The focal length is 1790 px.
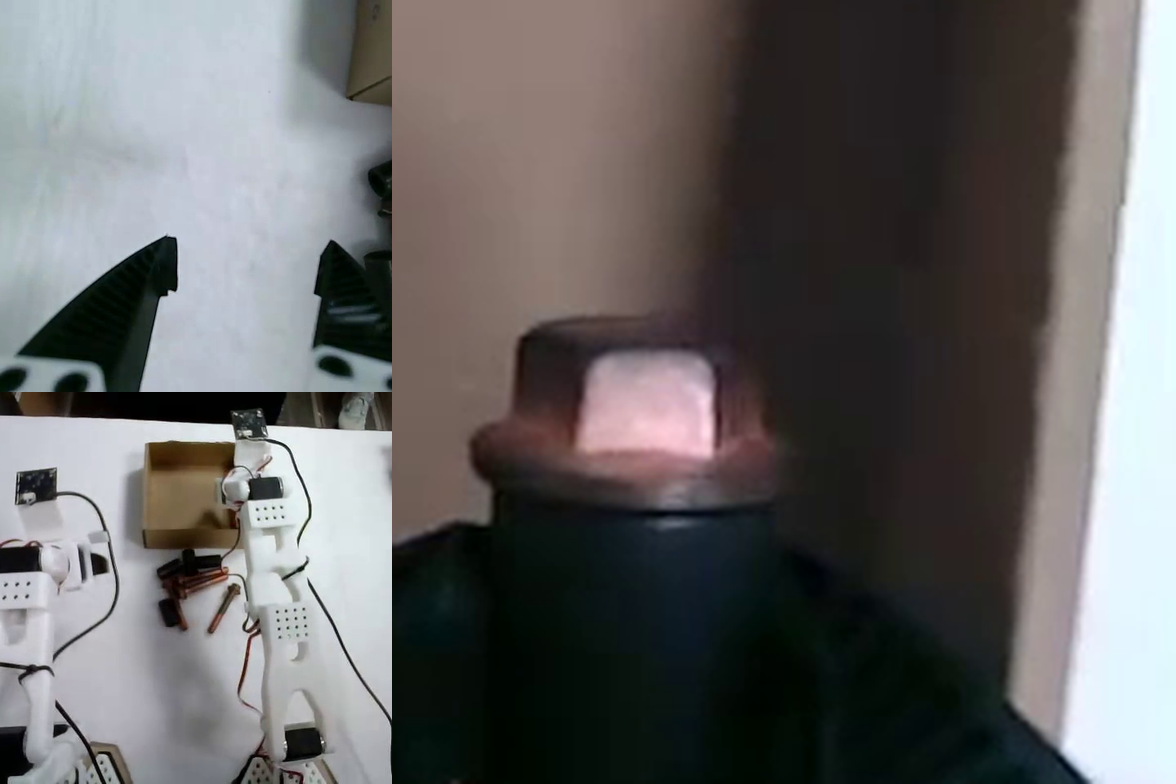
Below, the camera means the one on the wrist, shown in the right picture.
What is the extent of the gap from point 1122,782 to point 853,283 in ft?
0.182

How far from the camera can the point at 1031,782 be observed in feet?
0.355

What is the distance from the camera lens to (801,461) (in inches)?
7.16

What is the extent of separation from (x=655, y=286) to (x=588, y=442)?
0.212ft

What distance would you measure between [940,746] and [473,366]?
84 mm

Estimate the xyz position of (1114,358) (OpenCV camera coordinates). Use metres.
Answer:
(0.033, -0.004, 0.186)

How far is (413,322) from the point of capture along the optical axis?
18.1 cm

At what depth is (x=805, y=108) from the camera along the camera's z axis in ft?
0.610

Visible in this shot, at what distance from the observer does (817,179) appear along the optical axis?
0.608 ft

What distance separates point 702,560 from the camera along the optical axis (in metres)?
0.120

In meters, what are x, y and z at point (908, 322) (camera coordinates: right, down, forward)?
(0.013, -0.007, 0.184)

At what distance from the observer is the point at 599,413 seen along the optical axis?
12.0cm

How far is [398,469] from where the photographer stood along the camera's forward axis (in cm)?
17.9

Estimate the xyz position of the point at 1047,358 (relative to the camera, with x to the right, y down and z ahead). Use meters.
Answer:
(0.020, -0.003, 0.141)

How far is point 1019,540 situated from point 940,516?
23 millimetres

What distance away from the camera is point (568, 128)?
7.24 inches

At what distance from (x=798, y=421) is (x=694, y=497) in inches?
2.53
